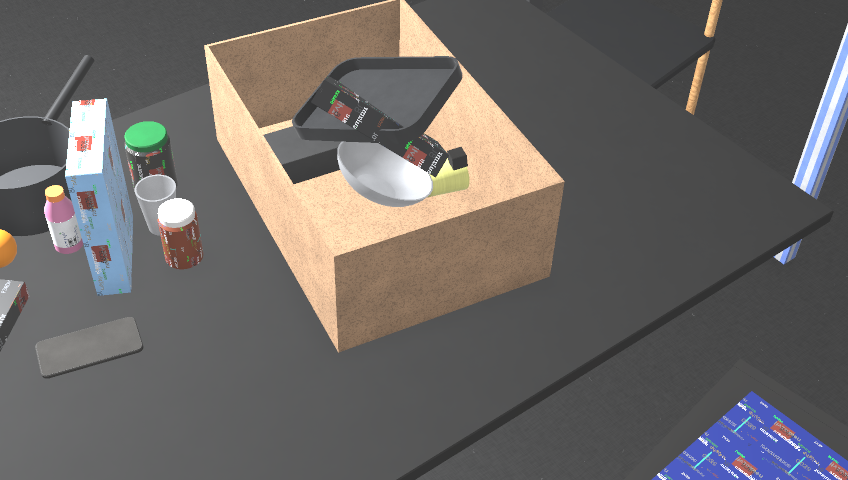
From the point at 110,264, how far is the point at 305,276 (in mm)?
320

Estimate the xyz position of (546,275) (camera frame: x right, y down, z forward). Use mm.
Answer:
(213, 62, 1877)

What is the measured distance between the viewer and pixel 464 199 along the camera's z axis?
201.6 centimetres

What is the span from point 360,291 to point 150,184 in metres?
0.488

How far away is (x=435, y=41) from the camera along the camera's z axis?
201.1 centimetres

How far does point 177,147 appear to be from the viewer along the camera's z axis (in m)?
2.107

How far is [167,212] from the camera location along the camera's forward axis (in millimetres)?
1806

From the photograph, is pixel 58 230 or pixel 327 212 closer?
pixel 58 230

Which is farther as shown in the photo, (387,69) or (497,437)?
(497,437)

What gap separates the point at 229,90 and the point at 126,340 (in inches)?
18.55

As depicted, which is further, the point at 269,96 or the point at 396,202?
the point at 269,96

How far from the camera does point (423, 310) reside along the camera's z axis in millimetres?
1780

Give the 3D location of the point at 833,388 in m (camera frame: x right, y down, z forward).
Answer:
(1.068, 0.387, 2.820)

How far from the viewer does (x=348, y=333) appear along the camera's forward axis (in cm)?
172.9

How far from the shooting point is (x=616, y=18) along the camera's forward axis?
321.4cm

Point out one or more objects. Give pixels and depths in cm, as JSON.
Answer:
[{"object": "cube", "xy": [457, 158], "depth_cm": 194.8}, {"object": "phone", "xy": [88, 347], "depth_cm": 173.3}]

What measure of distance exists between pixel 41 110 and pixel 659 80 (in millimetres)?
1998

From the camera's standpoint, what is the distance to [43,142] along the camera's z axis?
201.8 cm
